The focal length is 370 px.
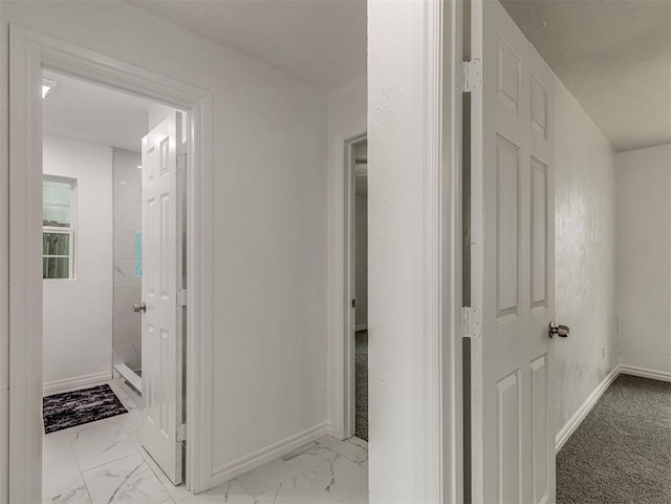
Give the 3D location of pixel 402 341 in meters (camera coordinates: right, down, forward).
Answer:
(0.19, 0.26, 1.04)

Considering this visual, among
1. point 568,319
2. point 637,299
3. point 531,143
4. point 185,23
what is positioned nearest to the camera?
point 531,143

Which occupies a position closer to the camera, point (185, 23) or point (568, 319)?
point (185, 23)

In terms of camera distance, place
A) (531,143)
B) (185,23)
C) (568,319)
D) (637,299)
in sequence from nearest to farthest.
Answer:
1. (531,143)
2. (185,23)
3. (568,319)
4. (637,299)

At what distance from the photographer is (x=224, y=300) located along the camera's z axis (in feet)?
6.87

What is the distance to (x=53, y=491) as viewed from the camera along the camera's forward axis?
1.98 meters

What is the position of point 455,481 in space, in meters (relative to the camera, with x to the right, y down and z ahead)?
(0.33, 0.63, 1.00)

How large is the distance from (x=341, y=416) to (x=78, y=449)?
1.76 m

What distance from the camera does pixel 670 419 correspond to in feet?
9.26

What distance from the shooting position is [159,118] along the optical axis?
256 centimetres

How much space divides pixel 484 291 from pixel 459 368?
0.23 m

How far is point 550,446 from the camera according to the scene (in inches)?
62.2

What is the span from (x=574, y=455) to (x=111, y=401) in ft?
11.9

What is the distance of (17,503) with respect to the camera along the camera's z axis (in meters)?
1.40

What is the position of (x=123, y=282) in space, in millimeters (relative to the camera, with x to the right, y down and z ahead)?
(-2333, 340, 4016)

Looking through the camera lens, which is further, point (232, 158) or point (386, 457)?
point (232, 158)

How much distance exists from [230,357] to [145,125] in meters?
2.36

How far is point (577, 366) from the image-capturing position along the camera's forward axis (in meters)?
2.71

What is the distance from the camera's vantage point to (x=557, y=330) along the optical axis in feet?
5.02

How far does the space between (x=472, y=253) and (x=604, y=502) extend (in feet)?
5.94

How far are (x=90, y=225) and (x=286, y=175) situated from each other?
105 inches

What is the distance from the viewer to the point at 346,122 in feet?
8.36

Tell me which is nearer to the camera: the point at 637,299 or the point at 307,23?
the point at 307,23
